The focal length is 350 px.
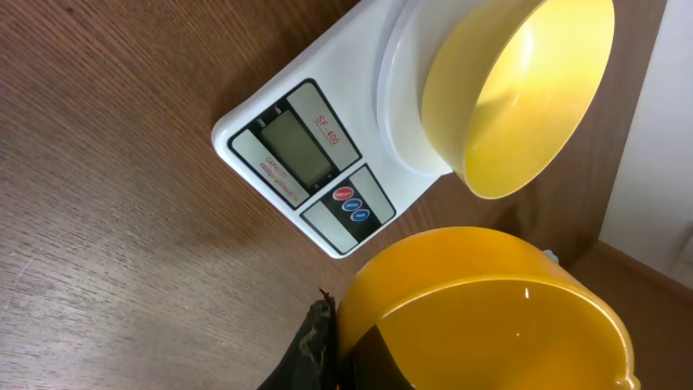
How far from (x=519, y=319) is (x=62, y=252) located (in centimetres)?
20.7

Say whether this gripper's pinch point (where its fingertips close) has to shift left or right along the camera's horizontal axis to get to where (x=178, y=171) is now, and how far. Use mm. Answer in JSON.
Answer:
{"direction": "left", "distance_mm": 89}

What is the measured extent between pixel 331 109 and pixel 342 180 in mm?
52

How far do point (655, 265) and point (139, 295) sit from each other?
3.235ft

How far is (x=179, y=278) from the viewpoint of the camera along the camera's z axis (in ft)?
0.73

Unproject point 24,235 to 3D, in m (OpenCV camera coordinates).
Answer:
(-0.150, 0.019, 0.162)

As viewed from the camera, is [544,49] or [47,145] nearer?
[47,145]

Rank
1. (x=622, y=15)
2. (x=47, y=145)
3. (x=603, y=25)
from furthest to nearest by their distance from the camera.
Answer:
(x=622, y=15)
(x=603, y=25)
(x=47, y=145)

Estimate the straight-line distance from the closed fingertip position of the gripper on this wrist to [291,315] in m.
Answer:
0.23

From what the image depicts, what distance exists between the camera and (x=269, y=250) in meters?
0.25

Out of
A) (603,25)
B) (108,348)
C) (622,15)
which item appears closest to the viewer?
(603,25)

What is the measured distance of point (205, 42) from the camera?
164 mm

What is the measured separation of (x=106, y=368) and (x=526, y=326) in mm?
254

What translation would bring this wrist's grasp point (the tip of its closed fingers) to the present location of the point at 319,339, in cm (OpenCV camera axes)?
(-0.4, -0.5, -2.5)

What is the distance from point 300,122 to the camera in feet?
0.63

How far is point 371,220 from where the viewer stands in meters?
0.27

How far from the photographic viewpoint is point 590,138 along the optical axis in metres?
0.50

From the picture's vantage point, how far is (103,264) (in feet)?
0.62

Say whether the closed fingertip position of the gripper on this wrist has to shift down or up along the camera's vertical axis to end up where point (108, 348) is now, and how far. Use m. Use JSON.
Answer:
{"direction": "down", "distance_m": 0.063}

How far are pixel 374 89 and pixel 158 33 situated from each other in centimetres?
11.1

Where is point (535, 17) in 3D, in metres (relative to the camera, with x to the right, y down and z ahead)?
(0.110, -0.104, 0.203)

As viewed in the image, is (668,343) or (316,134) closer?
(316,134)

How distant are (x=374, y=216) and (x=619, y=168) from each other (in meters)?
0.63

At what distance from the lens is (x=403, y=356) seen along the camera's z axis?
0.332 ft

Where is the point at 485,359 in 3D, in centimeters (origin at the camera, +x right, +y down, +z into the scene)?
(4.2, 5.0, 10.6)

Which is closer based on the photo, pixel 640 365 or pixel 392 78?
pixel 392 78

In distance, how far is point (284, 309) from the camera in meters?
0.30
